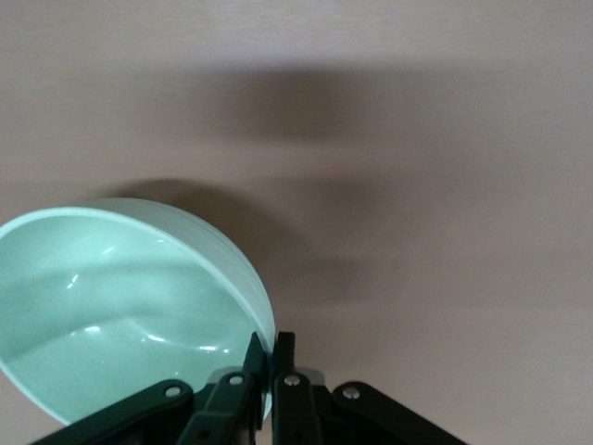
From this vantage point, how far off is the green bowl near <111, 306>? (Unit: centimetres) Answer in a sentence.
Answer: The estimated depth of the green bowl near <111, 306> from the camera is 18.9 cm.
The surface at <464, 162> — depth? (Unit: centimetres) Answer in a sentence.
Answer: Along the camera's viewing axis, the surface at <464, 162> is 17.3 cm out.
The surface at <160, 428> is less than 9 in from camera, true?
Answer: yes
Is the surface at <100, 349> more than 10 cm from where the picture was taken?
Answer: yes
